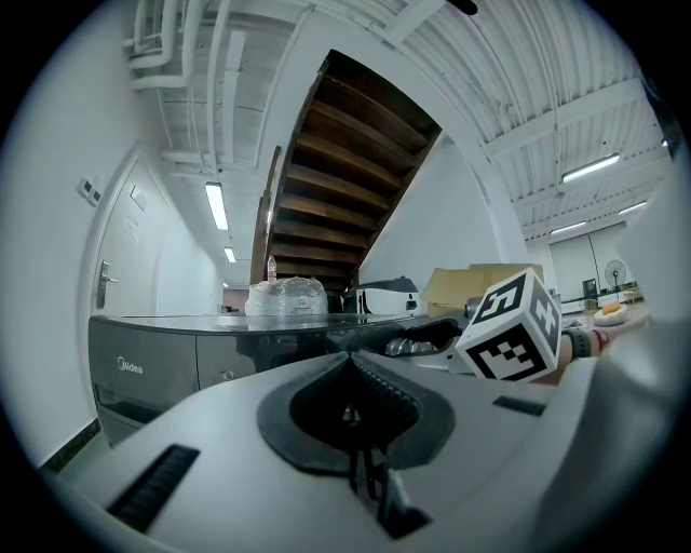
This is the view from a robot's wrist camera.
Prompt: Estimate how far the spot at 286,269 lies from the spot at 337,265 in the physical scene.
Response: 0.73 meters.

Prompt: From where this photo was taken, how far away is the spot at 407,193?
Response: 1.68 meters.

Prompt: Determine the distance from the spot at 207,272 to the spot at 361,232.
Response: 3.43 meters.

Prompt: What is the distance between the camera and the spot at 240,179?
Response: 1.75 meters.

